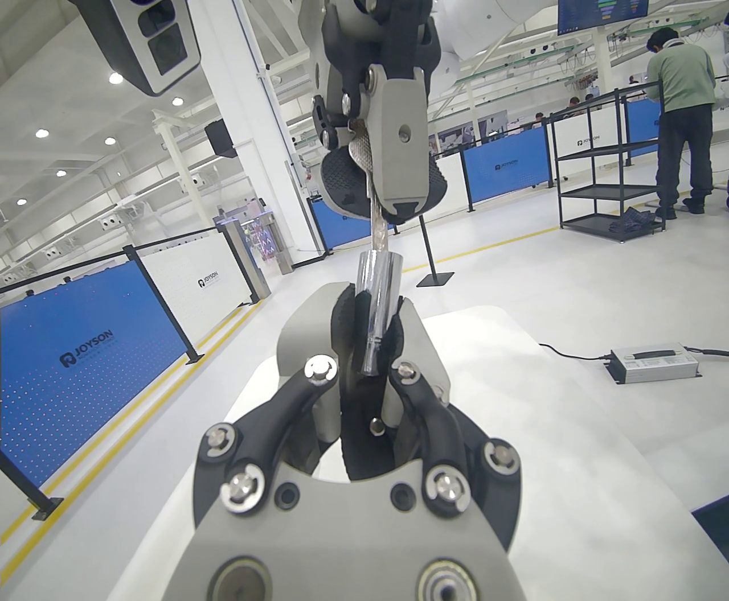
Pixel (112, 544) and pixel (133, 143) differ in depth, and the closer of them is pixel (112, 544).
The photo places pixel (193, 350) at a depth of 2.7 meters.
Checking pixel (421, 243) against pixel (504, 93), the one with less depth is pixel (421, 243).
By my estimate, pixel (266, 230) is 4.8 meters from the camera.
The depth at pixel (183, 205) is 5.3 meters.
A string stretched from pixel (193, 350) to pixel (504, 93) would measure 7.6 meters.
